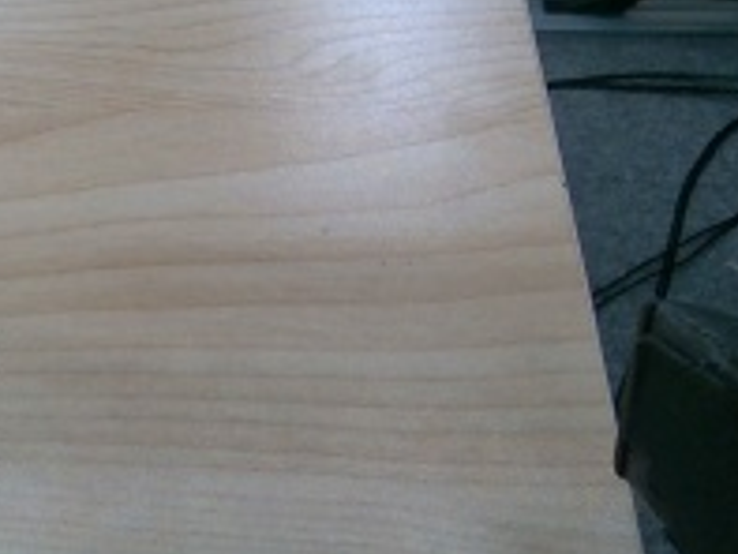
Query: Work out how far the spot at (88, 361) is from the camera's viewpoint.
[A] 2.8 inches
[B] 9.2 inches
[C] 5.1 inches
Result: C
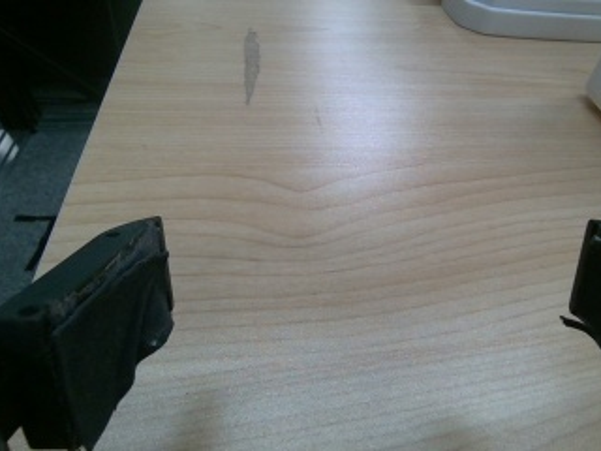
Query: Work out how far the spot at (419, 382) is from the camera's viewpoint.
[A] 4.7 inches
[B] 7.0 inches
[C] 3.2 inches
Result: A
